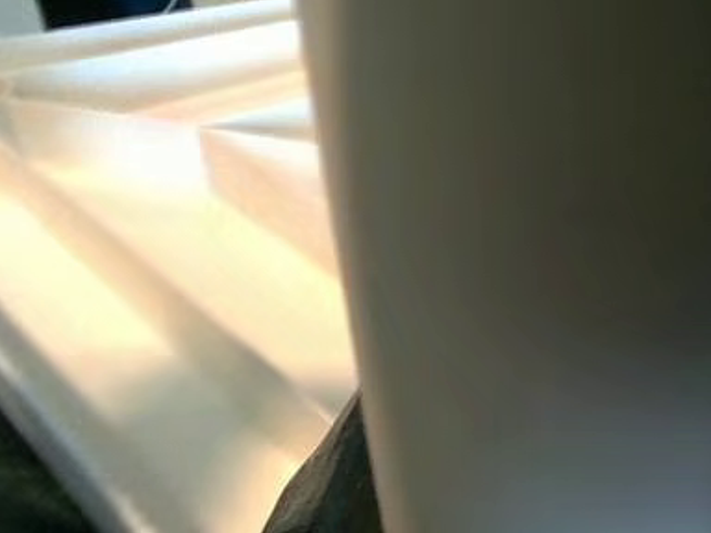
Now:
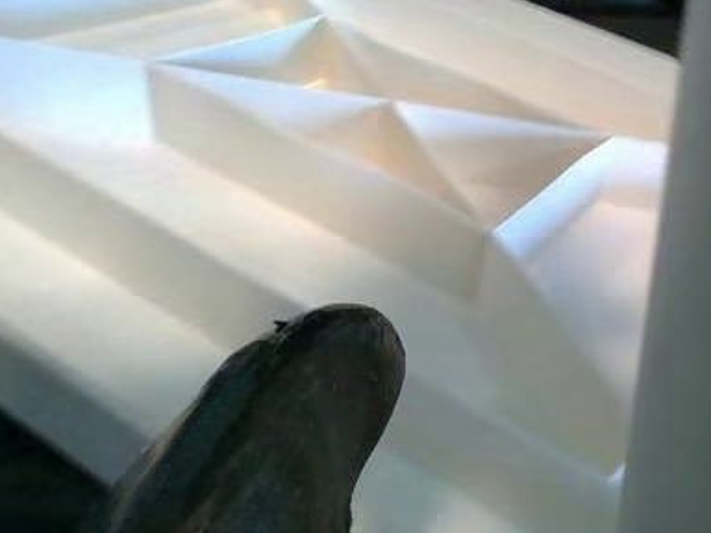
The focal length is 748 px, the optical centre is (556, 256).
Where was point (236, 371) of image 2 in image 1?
on the gripper
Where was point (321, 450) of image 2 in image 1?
on the gripper
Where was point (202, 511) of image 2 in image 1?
on the gripper
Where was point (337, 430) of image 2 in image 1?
on the gripper
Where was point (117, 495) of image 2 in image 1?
on the gripper
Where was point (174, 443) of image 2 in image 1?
on the gripper
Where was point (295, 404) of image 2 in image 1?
on the gripper
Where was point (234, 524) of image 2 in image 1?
on the gripper
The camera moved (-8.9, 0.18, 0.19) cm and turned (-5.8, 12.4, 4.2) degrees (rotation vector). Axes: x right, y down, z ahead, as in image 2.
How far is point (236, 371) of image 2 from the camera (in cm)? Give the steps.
Same point in image 1: it moves with the camera, so can't triangulate
Depth by eye ≈ 7.5 cm
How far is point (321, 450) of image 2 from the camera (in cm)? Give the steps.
Same point in image 1: it moves with the camera, so can't triangulate
Depth by eye ≈ 7.4 cm
